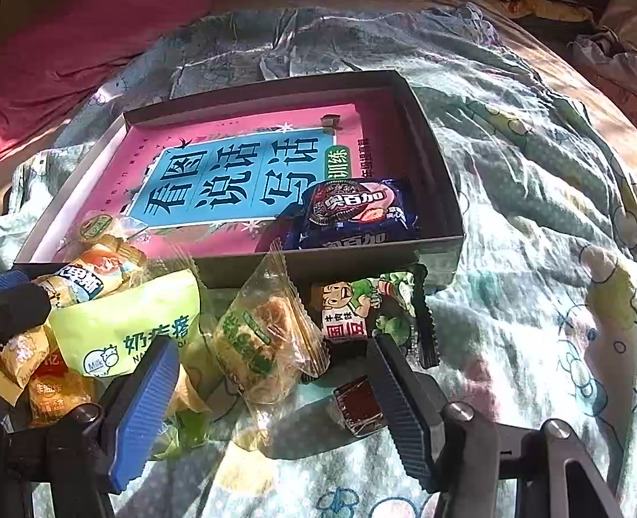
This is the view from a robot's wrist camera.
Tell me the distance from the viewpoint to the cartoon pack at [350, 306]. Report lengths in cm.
16.8cm, roughly.
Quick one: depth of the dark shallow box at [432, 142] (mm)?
Roughly 229mm.
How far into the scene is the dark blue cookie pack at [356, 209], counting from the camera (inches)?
The camera is 7.6in from the dark blue cookie pack at [356, 209].
